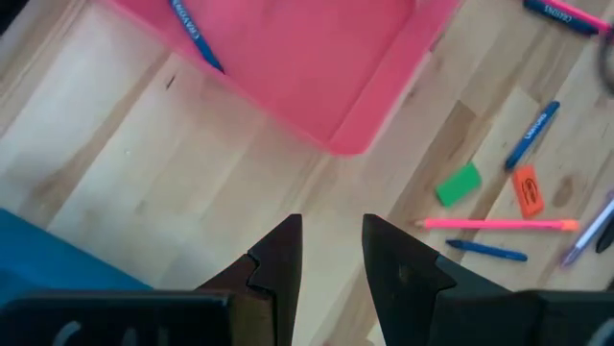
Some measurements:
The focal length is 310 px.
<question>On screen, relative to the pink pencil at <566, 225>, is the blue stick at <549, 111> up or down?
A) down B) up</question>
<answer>B</answer>
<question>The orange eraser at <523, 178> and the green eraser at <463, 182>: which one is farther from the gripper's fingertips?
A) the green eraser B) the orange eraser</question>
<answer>B</answer>
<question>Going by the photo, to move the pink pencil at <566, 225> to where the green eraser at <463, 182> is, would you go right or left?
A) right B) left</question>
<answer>B</answer>
